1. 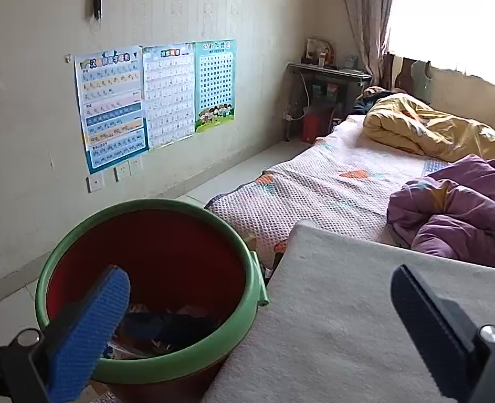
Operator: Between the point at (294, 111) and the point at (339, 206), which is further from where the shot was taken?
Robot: the point at (294, 111)
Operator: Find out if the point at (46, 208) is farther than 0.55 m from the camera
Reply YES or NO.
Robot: YES
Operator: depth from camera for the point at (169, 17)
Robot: 1.52 m
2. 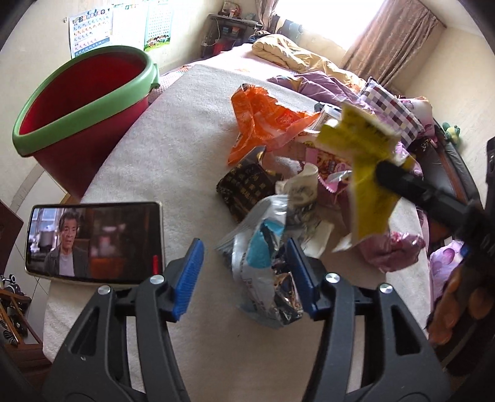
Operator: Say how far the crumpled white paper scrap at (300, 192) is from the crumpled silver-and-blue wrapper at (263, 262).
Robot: 0.07 m
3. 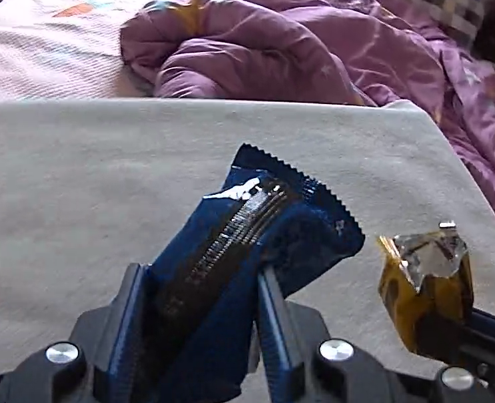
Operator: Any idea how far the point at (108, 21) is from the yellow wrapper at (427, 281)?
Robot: 1.21 m
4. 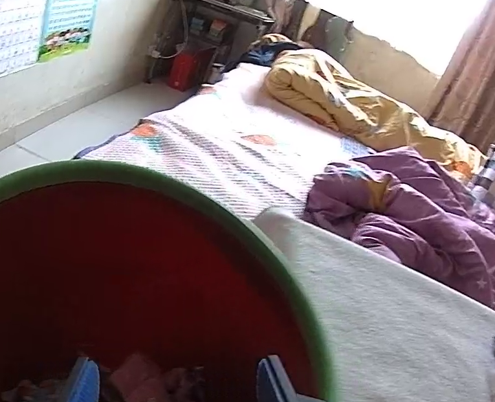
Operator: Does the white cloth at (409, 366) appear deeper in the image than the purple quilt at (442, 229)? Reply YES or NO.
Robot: NO
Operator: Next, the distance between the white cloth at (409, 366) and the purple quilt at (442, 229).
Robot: 0.69 m
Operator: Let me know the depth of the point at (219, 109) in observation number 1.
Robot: 2.17 m
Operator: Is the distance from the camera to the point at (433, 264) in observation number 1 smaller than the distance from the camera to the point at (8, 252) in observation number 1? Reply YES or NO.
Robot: YES
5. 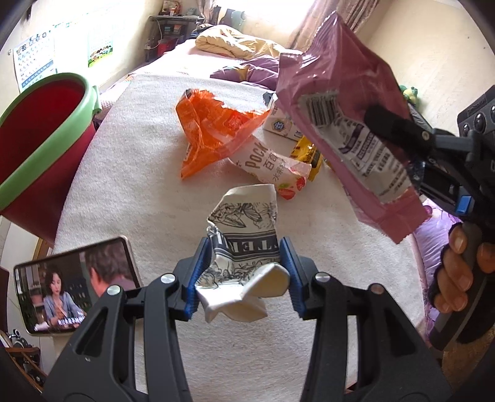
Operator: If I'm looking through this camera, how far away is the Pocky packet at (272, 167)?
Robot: 0.20 m
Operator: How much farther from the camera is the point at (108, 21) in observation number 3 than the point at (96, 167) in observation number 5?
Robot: 0.94 m
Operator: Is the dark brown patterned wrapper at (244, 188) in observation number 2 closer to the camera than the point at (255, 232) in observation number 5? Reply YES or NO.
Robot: NO
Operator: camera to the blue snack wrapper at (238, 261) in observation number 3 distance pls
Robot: 0.12 m
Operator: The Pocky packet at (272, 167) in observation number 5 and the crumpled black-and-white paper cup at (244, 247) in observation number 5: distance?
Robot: 0.12 m
